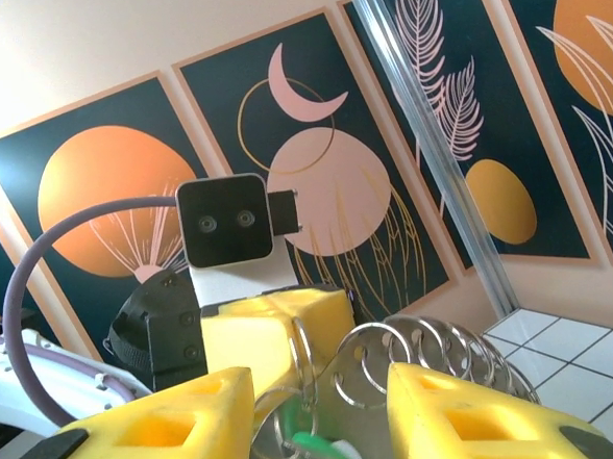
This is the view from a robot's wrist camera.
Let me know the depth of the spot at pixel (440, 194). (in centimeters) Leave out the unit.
87.2
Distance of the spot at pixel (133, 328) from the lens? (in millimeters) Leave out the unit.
247
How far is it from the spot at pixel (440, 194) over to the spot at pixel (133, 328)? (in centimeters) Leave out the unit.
74.8
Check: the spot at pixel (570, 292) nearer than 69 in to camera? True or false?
True.
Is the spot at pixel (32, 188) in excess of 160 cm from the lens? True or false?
False.
